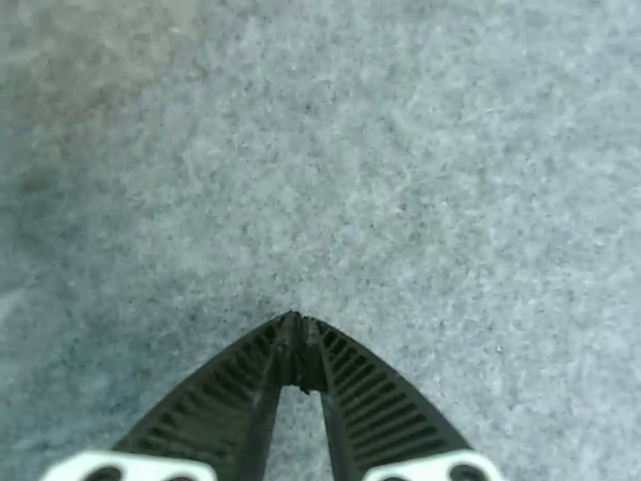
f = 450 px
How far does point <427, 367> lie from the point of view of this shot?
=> about 13.3 cm
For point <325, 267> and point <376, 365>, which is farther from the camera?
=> point <325, 267>
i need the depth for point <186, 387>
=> about 9.0 cm
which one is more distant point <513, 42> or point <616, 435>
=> point <513, 42>
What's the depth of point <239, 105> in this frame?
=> about 14.8 cm
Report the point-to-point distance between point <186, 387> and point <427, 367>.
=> about 7.2 cm
